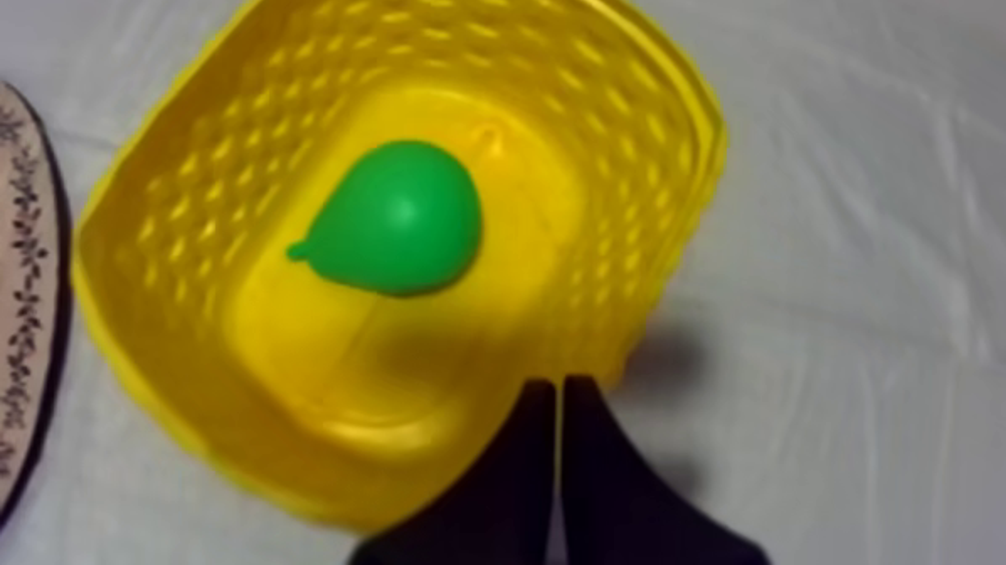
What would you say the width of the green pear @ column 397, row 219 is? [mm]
66 mm
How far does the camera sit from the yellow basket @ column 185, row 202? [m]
0.215 m
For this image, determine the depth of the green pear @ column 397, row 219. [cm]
25.6 cm
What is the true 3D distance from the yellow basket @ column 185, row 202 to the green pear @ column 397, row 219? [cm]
8.7 cm
